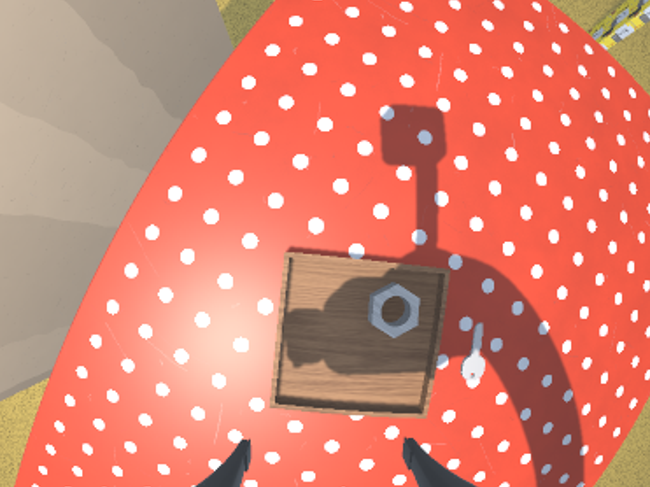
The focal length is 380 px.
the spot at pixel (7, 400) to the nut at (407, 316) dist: 171.0 centimeters.
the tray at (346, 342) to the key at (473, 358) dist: 10.2 centimeters.
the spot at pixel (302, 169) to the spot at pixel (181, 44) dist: 60.5 centimeters.
